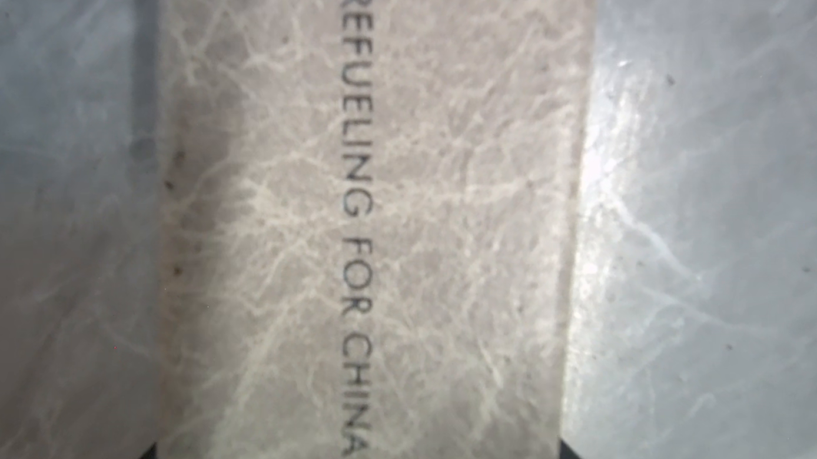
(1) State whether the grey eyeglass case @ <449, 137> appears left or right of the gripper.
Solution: Right.
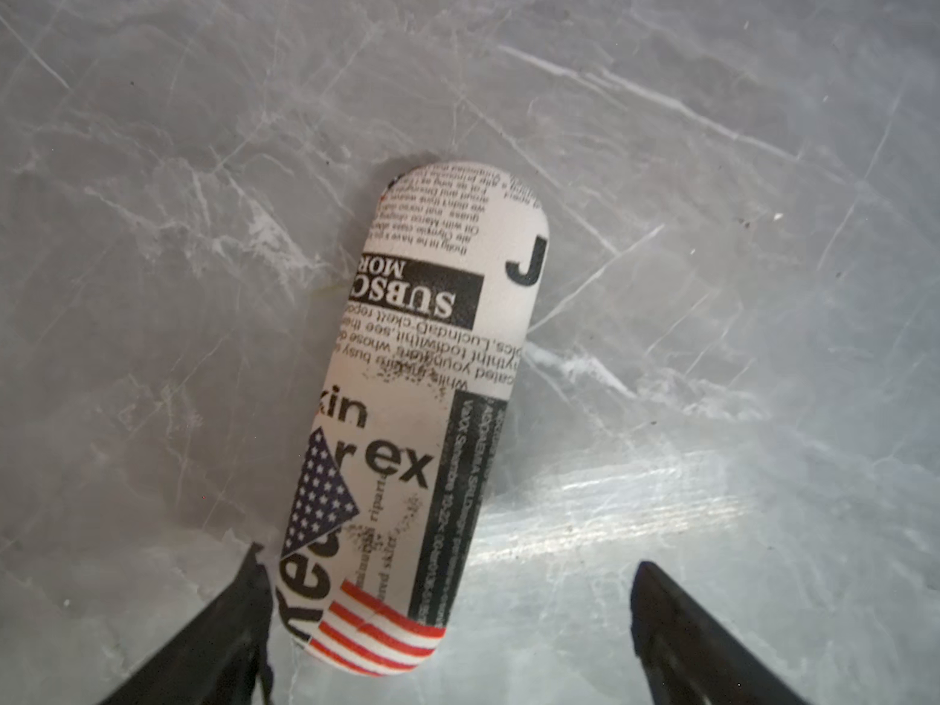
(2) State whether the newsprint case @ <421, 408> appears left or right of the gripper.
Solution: Left.
